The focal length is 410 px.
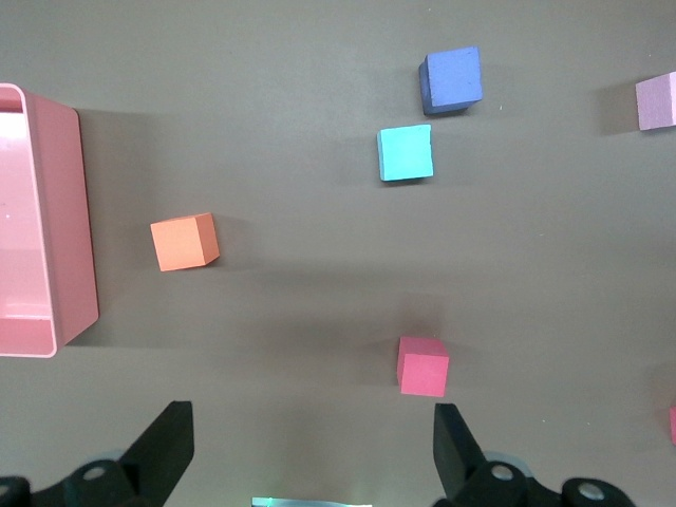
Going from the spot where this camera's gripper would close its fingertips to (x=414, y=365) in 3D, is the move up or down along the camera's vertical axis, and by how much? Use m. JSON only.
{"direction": "down", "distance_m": 0.077}

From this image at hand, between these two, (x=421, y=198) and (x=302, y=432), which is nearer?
(x=421, y=198)

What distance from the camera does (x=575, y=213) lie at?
1.804 feet

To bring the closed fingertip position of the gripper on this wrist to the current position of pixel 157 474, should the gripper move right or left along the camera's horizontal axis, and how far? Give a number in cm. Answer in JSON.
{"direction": "left", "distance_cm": 4.5}

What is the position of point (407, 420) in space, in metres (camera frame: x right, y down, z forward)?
(0.099, 0.246, 0.616)

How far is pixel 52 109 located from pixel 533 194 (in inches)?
24.23

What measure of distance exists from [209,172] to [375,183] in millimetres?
224

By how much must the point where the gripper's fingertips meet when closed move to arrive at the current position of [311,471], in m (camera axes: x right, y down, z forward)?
(-0.037, 0.272, 0.473)

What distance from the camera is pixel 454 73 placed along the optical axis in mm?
463

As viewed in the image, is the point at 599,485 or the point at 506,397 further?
the point at 506,397

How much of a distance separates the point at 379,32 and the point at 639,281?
488 millimetres

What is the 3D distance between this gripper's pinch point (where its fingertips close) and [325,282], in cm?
41.5

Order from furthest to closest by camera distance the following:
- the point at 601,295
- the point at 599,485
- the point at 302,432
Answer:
the point at 302,432, the point at 601,295, the point at 599,485

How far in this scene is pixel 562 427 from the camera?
61.2cm

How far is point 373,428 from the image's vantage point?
0.620m

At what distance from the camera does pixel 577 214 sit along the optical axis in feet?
1.804

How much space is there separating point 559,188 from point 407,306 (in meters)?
0.259

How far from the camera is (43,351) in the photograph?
20.14 inches

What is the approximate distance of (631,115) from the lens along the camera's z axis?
52.3 cm

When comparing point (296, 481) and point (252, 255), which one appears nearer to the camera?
point (252, 255)

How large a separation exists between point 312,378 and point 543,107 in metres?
0.489

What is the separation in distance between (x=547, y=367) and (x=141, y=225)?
0.617m

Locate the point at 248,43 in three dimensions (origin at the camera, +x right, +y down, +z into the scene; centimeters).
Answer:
(-11.8, -27.4, 51.9)

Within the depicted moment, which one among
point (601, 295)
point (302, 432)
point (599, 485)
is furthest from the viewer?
point (302, 432)

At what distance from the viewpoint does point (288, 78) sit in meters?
0.526

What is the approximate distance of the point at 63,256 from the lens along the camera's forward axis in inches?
20.13

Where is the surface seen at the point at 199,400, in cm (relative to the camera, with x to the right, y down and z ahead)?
(-21.6, 21.7, 61.9)
